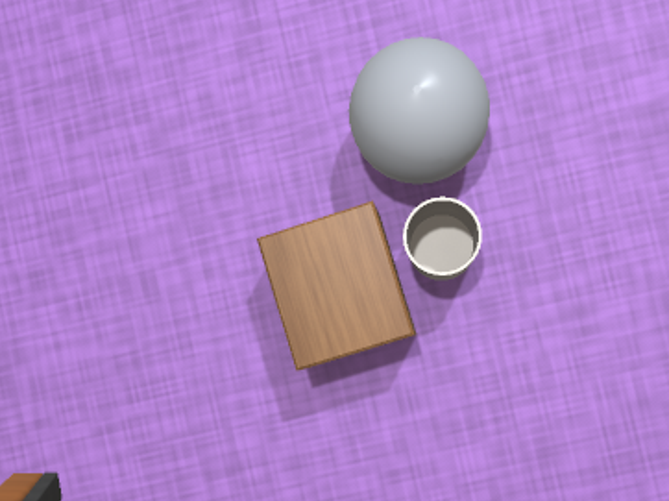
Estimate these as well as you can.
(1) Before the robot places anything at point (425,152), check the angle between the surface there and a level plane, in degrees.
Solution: 50°
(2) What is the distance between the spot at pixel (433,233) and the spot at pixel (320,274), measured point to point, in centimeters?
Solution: 6.0 centimeters
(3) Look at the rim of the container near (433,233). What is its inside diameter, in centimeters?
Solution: 2.8 centimeters
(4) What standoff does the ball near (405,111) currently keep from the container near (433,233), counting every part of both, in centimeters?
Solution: 0.8 centimeters
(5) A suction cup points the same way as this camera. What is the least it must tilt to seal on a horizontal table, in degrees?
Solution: 10°
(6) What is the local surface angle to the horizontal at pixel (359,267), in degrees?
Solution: 0°
